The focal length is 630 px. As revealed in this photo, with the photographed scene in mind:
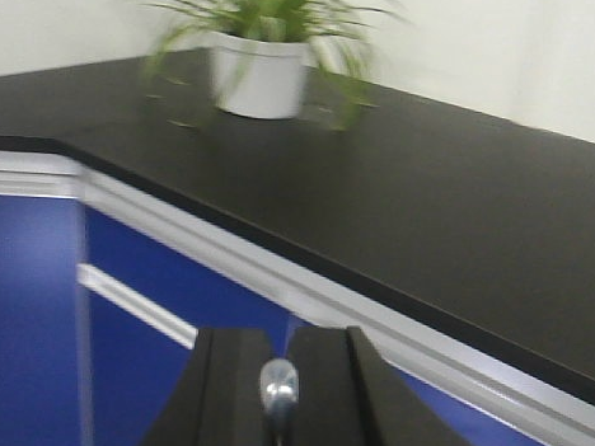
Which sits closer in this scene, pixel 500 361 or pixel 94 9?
pixel 500 361

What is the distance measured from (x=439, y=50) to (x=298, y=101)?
1.171 ft

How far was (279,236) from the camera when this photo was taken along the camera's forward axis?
694 millimetres

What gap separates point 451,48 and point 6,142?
32.75 inches

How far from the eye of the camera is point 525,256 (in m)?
0.705

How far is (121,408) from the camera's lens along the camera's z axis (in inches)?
40.59

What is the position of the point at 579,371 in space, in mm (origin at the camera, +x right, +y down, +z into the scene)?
(240, 127, 551)

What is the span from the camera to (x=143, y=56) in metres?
1.319

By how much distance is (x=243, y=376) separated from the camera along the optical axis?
101 mm

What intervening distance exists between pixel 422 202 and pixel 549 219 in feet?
0.516

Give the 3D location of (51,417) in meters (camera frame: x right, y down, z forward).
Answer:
(-0.417, 0.330, 1.066)

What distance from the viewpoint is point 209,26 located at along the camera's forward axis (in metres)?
1.020

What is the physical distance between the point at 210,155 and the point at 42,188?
0.246m

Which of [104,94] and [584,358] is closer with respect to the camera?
[584,358]

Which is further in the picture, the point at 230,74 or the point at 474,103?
the point at 474,103

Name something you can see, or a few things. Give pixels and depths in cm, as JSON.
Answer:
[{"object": "small shiny metal knob", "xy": [276, 386], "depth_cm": 10.0}]

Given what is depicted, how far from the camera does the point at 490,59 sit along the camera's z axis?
120.0 cm

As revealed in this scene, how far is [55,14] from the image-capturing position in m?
1.175
